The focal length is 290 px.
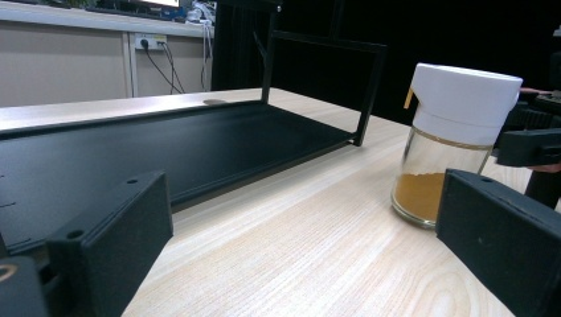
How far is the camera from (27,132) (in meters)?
0.31

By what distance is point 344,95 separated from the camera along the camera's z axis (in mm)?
1314

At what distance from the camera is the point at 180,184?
25.7 centimetres

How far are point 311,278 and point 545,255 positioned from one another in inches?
5.66

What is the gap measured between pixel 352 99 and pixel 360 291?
119.7cm

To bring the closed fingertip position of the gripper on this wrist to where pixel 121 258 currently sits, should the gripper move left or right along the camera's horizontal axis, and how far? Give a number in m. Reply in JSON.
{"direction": "left", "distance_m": 0.046}

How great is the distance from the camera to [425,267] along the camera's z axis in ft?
0.69

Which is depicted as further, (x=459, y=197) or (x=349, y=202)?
(x=349, y=202)

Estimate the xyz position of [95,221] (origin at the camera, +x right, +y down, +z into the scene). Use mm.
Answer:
(-39, 13, 61)

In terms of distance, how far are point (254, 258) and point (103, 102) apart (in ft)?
1.45

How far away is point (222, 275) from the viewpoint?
18.0 centimetres

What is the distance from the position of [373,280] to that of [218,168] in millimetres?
177

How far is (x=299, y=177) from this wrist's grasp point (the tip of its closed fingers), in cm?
20.6

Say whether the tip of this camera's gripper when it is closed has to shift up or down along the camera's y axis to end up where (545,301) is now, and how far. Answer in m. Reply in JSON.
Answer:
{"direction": "down", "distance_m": 0.023}

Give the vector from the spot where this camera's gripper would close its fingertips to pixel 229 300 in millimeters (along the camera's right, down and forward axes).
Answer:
(-39, 74, 51)

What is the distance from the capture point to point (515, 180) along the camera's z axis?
390mm

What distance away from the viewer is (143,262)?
0.07m

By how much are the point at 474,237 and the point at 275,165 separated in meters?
0.23

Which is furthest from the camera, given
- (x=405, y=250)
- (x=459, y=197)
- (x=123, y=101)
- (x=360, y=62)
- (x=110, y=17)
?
(x=110, y=17)

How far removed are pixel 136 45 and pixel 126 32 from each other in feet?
0.25

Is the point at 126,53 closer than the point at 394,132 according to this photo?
No

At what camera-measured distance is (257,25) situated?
5.097 ft

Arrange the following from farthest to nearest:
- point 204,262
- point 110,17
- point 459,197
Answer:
point 110,17
point 204,262
point 459,197

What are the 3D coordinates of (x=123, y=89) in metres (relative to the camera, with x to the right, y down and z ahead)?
(-0.853, -0.381, 1.557)

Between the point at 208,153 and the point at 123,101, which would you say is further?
the point at 123,101

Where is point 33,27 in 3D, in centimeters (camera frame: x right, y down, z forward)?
(-105.4, -56.5, 122.1)

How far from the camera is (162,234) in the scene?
8.7cm
